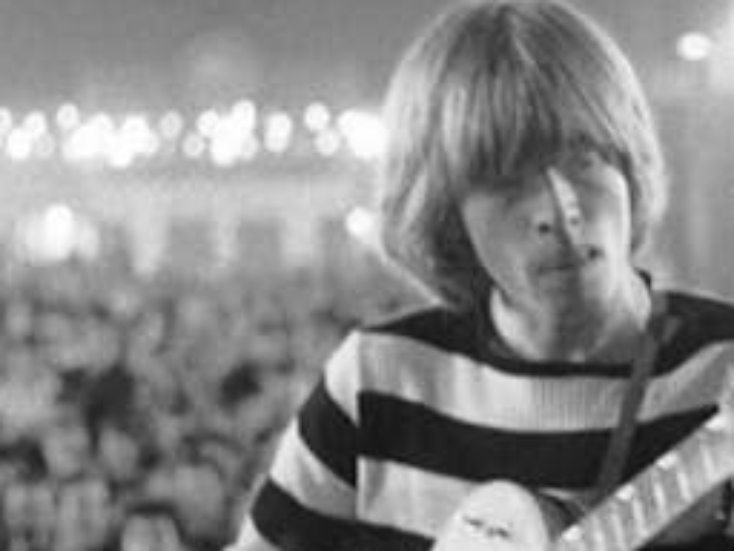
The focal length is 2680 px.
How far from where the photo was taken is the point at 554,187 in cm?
333

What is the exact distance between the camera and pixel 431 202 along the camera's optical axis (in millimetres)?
3492

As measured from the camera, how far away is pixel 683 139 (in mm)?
45863

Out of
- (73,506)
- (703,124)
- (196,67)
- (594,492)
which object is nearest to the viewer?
(594,492)

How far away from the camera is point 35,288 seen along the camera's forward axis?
1636 inches

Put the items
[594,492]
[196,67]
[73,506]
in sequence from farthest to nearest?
[196,67] > [73,506] > [594,492]

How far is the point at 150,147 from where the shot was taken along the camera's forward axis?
230 feet

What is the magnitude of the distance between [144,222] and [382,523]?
2735 inches

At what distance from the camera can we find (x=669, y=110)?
47.6 meters

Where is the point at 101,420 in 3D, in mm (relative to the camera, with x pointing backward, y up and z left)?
(-19063, -1024, 1871)

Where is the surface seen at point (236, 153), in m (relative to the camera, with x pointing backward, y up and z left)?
(-70.41, 3.19, 3.40)

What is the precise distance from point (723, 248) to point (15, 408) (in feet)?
79.0

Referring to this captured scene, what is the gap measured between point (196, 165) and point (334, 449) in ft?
223

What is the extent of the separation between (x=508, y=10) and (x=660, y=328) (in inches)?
18.5

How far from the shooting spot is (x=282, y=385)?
20.6 m

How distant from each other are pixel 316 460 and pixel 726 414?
2.52 ft

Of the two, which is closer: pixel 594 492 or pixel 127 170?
pixel 594 492

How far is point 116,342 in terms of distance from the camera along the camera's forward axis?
24757 millimetres

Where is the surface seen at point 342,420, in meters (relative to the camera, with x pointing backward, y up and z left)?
(-3.55, -0.19, 0.03)

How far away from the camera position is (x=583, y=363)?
3.38m

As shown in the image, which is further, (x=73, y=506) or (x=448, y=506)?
(x=73, y=506)

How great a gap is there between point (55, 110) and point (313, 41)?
6964 millimetres
